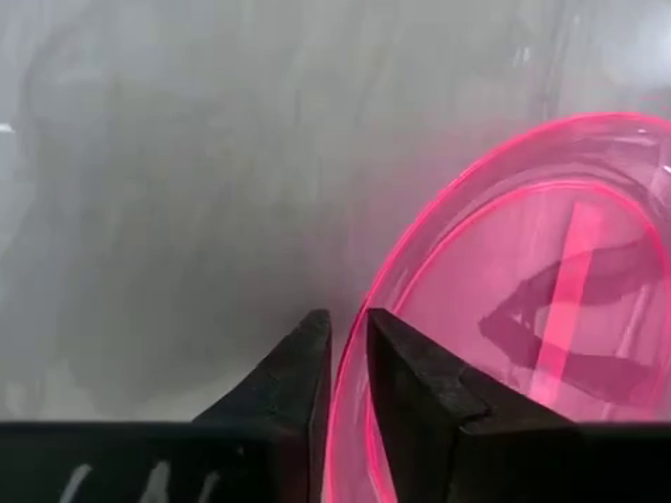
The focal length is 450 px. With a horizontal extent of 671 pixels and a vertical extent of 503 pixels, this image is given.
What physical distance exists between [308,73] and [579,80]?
9.2 centimetres

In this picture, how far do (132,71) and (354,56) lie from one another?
0.169 ft

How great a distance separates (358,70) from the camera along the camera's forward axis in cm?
11.2

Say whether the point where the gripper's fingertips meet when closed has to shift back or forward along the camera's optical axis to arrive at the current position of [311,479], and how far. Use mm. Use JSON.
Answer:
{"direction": "back", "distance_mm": 44}

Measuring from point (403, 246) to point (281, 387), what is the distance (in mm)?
67

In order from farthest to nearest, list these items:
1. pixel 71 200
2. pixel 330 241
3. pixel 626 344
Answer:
pixel 626 344, pixel 330 241, pixel 71 200

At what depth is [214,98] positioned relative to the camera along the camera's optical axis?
0.319 feet

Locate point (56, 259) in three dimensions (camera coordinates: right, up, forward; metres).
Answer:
(-0.057, -0.002, 0.089)

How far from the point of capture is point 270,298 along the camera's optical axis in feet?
0.367

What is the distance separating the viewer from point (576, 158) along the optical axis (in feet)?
0.467

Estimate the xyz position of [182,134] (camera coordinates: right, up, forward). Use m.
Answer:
(-0.033, 0.025, 0.096)

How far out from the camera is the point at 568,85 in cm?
14.4

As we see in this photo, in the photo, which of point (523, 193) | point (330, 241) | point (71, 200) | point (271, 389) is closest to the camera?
point (271, 389)

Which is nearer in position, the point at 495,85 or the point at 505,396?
the point at 505,396

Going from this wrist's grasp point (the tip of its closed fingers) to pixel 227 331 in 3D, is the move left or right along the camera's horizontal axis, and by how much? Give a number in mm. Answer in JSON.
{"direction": "left", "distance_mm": 29}

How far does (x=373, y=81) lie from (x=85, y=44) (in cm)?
6.5

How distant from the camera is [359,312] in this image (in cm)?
12.1

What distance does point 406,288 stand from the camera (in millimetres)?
125

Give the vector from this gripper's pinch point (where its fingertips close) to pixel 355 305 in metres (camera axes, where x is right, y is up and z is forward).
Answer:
(0.002, 0.006, 0.011)

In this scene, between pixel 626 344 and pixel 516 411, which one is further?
pixel 626 344

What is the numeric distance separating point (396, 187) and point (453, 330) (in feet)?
0.149

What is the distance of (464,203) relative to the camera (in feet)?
0.427

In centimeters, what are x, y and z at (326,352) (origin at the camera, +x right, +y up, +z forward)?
(-0.2, -1.9, 8.3)

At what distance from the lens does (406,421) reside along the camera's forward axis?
7.6 centimetres

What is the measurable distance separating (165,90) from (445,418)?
0.082 meters

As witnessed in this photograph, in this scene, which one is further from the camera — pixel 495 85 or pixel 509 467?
pixel 495 85

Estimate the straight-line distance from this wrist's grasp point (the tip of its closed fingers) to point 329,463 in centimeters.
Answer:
3.9
